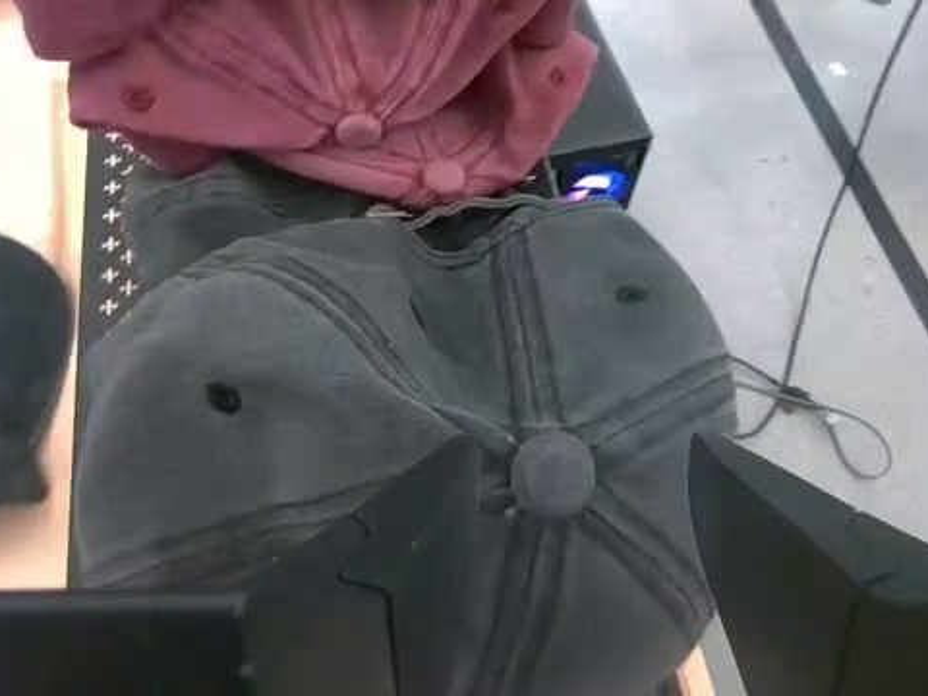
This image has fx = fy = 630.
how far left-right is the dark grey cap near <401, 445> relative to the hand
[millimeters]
38 mm left, approximately.

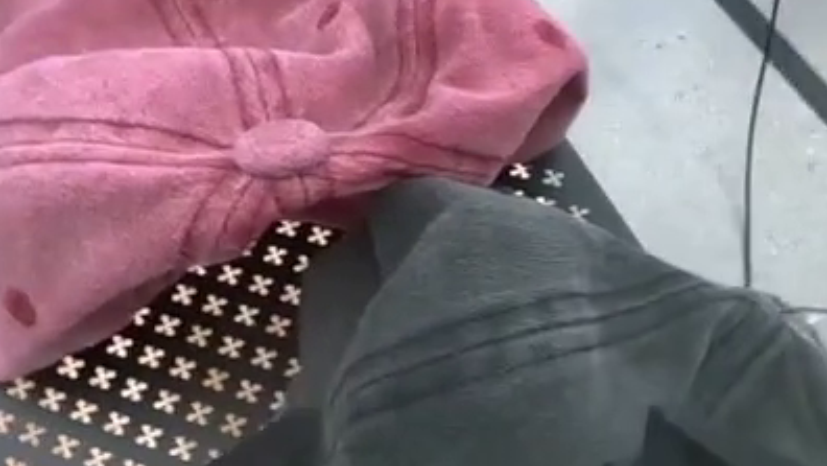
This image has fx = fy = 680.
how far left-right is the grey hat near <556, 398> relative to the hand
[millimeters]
16 mm right, approximately.

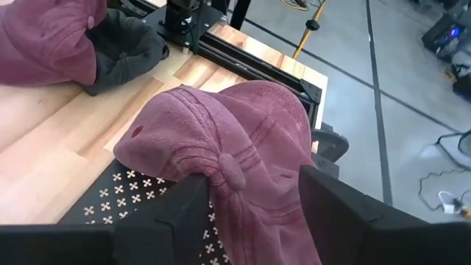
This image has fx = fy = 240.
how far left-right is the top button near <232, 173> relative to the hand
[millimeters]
11 mm left, approximately.

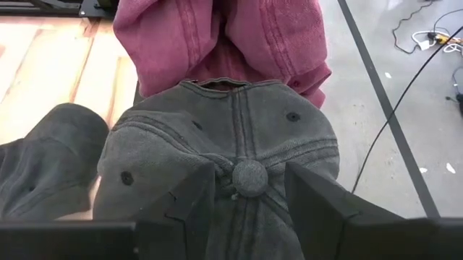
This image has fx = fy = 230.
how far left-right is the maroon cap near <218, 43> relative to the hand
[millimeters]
22 mm left, approximately.

